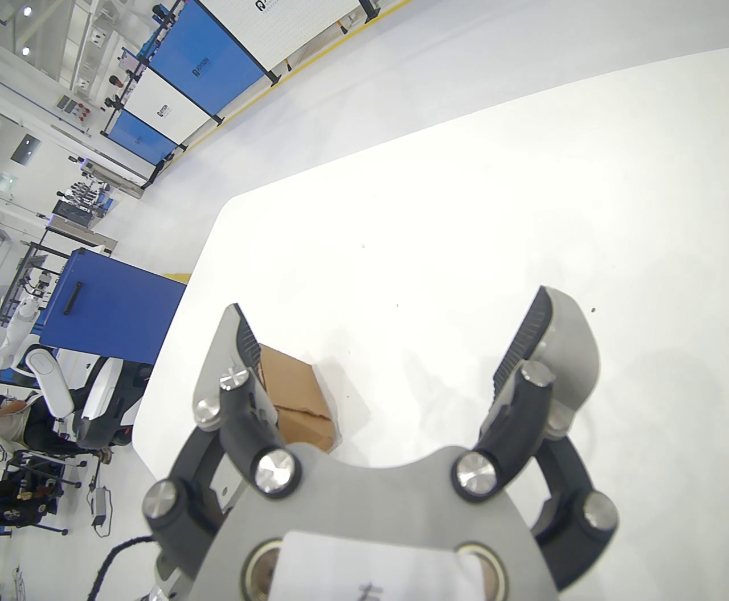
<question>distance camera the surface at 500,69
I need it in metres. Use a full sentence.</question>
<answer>The surface at 500,69 is at a depth of 1.318 m.</answer>
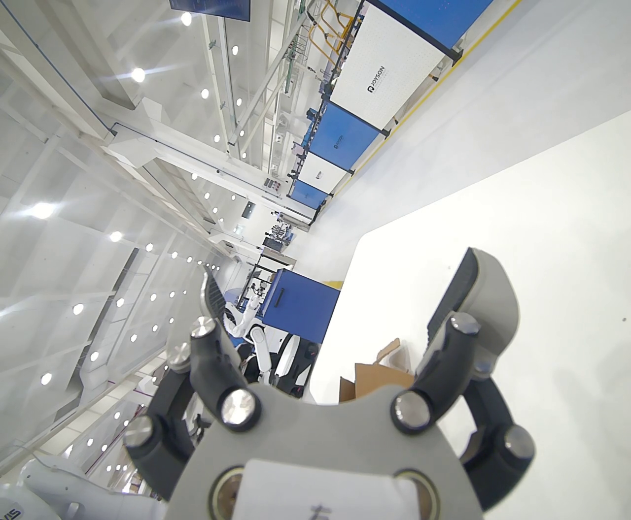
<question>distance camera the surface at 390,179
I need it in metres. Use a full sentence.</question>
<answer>The surface at 390,179 is at a depth of 2.988 m.</answer>
